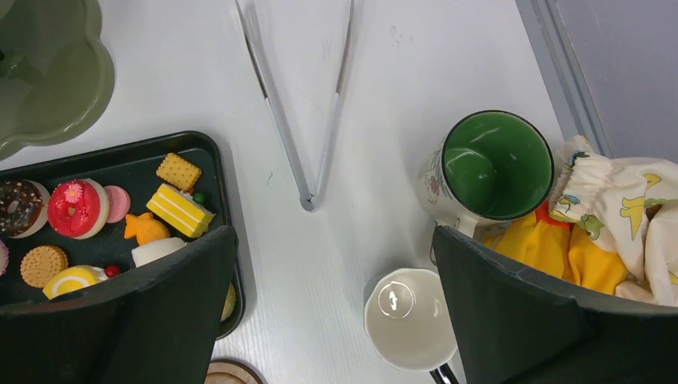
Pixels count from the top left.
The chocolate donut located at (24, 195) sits 389 millimeters from the camera.
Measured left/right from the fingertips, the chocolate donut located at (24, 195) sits 353 millimeters to the left.
